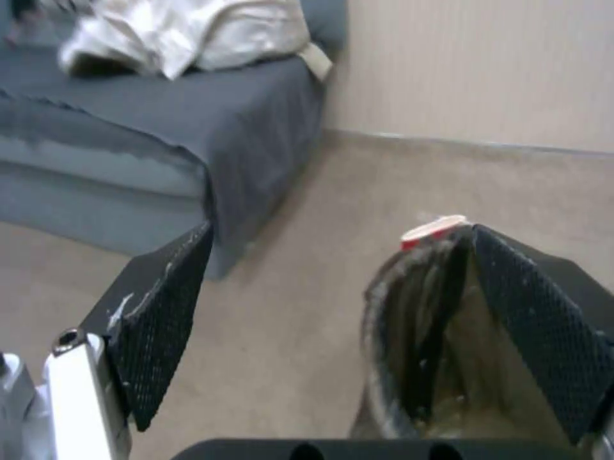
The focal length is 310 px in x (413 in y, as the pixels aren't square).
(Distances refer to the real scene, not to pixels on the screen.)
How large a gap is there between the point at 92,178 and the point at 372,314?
0.690m

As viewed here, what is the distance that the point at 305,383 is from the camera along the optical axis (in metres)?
0.546

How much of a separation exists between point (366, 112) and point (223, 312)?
84.1 cm

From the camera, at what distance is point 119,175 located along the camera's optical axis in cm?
65.3

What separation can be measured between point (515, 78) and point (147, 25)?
1.125m

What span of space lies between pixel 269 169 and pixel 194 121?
0.683 feet

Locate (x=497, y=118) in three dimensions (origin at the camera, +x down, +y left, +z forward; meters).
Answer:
(-0.307, -0.670, 1.096)

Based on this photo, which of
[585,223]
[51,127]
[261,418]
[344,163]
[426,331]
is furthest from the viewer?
[344,163]

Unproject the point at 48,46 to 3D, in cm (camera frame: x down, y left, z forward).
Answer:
(-54.8, 99.6, 121.0)

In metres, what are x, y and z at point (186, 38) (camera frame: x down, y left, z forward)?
(-0.374, 0.303, 0.793)

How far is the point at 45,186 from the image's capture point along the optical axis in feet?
2.633

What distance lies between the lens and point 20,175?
2.690 ft

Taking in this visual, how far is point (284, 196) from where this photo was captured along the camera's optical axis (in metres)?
0.969

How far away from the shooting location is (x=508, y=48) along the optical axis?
1.006 meters

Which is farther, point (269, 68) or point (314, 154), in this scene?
point (314, 154)

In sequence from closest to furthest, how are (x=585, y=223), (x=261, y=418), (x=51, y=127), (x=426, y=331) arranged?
(x=426, y=331)
(x=261, y=418)
(x=51, y=127)
(x=585, y=223)

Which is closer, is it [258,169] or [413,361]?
[413,361]

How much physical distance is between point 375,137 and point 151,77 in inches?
31.33

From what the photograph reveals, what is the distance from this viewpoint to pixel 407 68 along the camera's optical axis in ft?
3.661

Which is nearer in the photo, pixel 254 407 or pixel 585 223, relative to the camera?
pixel 254 407

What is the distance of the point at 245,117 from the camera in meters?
0.654

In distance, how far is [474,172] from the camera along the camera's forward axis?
101.1 centimetres

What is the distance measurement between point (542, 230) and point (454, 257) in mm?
631
